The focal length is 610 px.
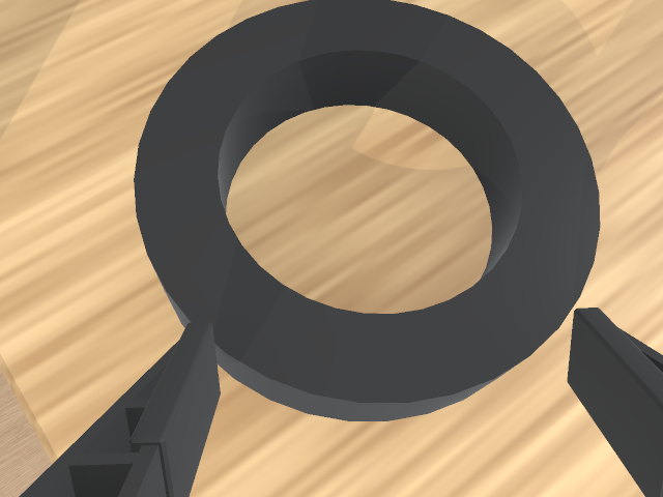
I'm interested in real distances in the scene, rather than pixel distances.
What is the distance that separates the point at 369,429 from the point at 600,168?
10.7cm

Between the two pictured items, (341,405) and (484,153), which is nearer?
(341,405)

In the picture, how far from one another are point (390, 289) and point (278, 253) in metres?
0.03

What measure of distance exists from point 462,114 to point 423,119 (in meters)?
0.02

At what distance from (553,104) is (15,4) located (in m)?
0.17

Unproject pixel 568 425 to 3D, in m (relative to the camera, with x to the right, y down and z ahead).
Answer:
(0.059, 0.044, 0.154)

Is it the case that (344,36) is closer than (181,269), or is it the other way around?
(181,269)

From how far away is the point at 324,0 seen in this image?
6.88 inches

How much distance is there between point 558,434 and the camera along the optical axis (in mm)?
153

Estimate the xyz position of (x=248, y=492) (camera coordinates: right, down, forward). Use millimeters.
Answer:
(-19, 56, 142)

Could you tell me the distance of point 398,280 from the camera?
16.7 centimetres

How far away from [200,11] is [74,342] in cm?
11.4

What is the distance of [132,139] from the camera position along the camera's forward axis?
0.586 ft

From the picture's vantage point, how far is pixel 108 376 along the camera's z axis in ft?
0.49

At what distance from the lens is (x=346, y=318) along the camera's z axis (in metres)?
0.14

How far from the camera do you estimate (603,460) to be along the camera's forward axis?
151mm

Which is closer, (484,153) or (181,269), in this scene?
(181,269)

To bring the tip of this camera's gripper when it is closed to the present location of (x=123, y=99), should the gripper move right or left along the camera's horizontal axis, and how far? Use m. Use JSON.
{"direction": "left", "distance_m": 0.075}

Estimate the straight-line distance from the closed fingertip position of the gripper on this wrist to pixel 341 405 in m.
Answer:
0.02

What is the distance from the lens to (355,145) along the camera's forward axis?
0.18 meters

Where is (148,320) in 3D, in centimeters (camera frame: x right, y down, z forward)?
(-4.7, 1.8, 15.7)

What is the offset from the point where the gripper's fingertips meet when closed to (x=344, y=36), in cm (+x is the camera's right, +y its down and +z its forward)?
(-0.9, -8.0, 4.6)

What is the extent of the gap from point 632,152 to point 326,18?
103 millimetres

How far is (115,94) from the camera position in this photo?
185 millimetres
